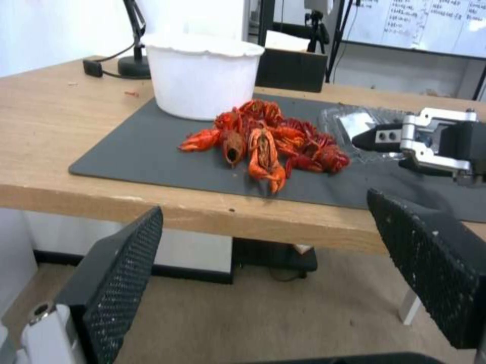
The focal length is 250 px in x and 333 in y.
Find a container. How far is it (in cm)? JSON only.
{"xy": [203, 74], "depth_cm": 38.9}
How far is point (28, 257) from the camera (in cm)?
115.7
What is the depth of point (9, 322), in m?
0.99
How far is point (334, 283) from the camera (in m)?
1.25
